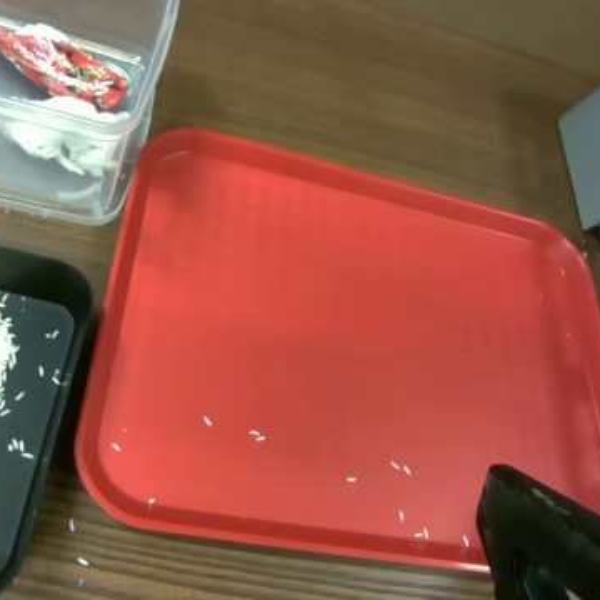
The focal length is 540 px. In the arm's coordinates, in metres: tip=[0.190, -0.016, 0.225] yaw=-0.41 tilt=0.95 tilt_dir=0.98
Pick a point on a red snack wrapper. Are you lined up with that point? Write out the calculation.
Red snack wrapper: pixel (62, 67)
Spot straight below the gripper: (113, 549)
Error right in the image ≈ -0.075 m
Error up in the image ≈ 0.345 m
Image right, in the arm's axes = (cos(yaw), sin(yaw)) = (cos(-0.41), sin(-0.41)) = (0.917, -0.399)
Image up, in the arm's axes = (-sin(yaw), cos(yaw)) = (0.399, 0.917)
Move = error right × image right + error up × image up = -0.075 × (0.917, -0.399) + 0.345 × (0.399, 0.917) = (0.069, 0.346) m
Target = tip + move = (0.190, -0.016) + (0.069, 0.346) = (0.259, 0.330) m
Distance to move = √(0.069² + 0.346²) = 0.353 m
Lined up (within 0.02 m)? 0.353 ≥ 0.02, so no
